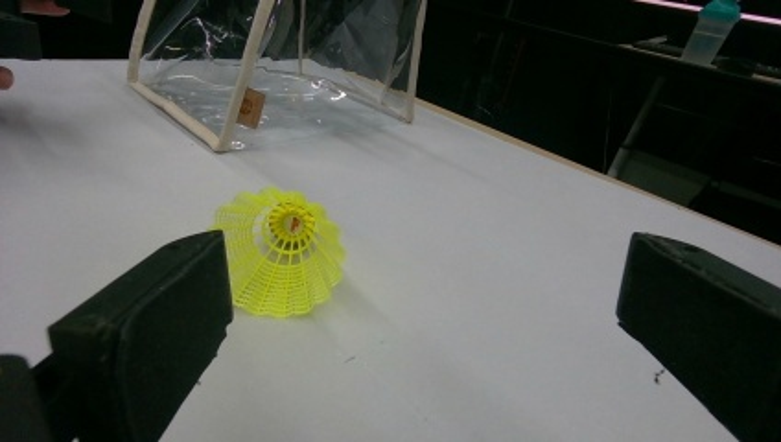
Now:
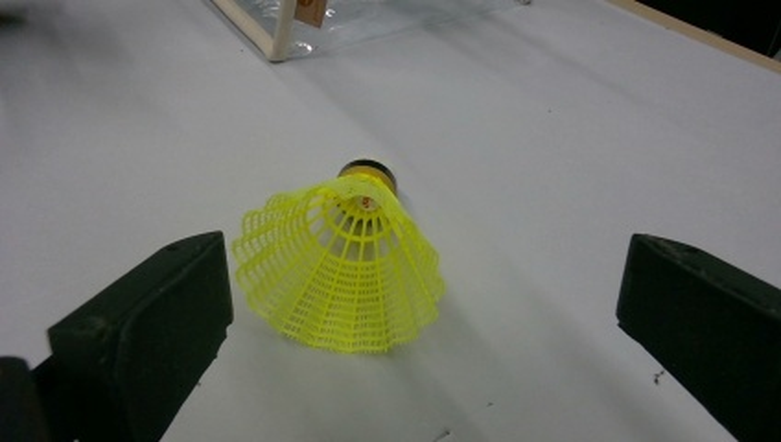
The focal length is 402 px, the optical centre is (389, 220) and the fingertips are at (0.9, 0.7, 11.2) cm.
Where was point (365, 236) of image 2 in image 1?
[293, 250]
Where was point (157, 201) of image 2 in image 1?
[127, 234]
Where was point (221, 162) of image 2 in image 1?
[178, 211]
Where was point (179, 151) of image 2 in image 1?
[143, 204]
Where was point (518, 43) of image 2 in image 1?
[402, 145]
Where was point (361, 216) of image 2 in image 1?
[289, 239]
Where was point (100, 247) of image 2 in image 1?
[82, 265]
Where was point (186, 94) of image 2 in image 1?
[148, 170]
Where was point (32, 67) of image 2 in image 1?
[14, 147]
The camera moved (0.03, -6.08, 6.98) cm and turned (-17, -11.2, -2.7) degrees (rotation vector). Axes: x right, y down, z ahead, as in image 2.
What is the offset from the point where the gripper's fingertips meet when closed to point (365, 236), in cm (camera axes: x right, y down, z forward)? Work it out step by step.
Match in image 1: (293, 250)
Lens distortion: small
Corrected for the turn = (293, 250) rotated by (17, 11.2, 2.7) degrees = (374, 127)
Disparity in y = 127 - 236 = -109 px
Pixels from centre = 127 - 220 = -93 px
Depth = (focal length × move down - pixels from centre × move ahead) / disparity = (402 × (-6.08) - (-93) × 6.98) / (-109) = (-2444.16 - (-649.14)) / (-109) = -1795.02 / (-109) = 16.5 cm
Right of the camera = (x - centre x) × depth / focal length = (365 - 389) × 16.5 / 402 = -1.0 cm
Down from the camera = (y - centre y) × depth / focal length = (236 - 220) × 16.5 / 402 = 0.7 cm
From the fingertips = (right, down, depth) - fingertips = (-1.0, 0.7, 16.5) - (0.9, 0.7, 11.2) = (-1.9, 0.0, 5.3) cm
Is that point where the fingertips would close? no
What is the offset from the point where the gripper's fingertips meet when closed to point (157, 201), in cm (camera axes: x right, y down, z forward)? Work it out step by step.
Match in image 1: (127, 234)
Lens distortion: small
Corrected for the turn = (127, 234) rotated by (17, 11.2, 2.7) degrees = (223, 107)
Disparity in y = 107 - 201 = -94 px
Pixels from centre = 107 - 220 = -113 px
Depth = (focal length × move down - pixels from centre × move ahead) / disparity = (402 × (-6.08) - (-113) × 6.98) / (-94) = (-2444.16 - (-788.74)) / (-94) = -1655.42 / (-94) = 17.6 cm
Right of the camera = (x - centre x) × depth / focal length = (157 - 389) × 17.6 / 402 = -10.2 cm
Down from the camera = (y - centre y) × depth / focal length = (201 - 220) × 17.6 / 402 = -0.8 cm
From the fingertips = (right, down, depth) - fingertips = (-10.2, -0.8, 17.6) - (0.9, 0.7, 11.2) = (-11.1, -1.5, 6.4) cm
Is that point where the fingertips would close? no
